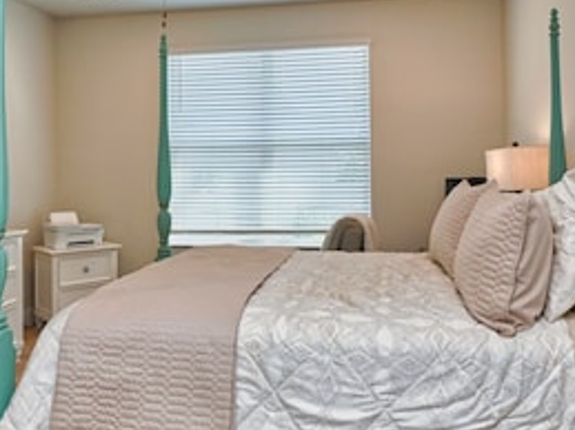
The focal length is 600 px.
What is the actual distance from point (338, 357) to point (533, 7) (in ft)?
9.30

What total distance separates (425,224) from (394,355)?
10.3 ft

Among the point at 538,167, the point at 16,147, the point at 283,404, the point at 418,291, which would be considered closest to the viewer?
the point at 283,404

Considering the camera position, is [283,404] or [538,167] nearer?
[283,404]

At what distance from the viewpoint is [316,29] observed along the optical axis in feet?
15.1

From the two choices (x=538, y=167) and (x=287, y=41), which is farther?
(x=287, y=41)

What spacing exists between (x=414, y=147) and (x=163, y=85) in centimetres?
204

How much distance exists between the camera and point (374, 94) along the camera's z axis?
4.58m

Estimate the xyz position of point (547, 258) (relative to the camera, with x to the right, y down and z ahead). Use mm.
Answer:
(731, 112, 1740)

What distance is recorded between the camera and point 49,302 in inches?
173

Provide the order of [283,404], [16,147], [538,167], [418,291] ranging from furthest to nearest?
[16,147] > [538,167] > [418,291] > [283,404]

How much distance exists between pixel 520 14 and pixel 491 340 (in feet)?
9.68

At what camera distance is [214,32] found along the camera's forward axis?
472 cm

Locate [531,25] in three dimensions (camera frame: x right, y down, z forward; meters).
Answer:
(1.49, -1.18, 3.63)

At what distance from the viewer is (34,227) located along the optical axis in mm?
4678

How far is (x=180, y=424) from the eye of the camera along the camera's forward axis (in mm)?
1699

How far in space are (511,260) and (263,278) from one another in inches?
37.8

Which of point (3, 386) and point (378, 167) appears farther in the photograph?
point (378, 167)

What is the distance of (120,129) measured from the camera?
4.91m

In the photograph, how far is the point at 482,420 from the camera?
160 cm

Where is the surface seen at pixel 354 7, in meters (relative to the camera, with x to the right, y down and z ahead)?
(0.51, -1.64, 4.55)

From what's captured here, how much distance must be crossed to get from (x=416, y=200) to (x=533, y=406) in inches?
123

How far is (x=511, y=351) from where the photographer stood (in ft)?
5.28
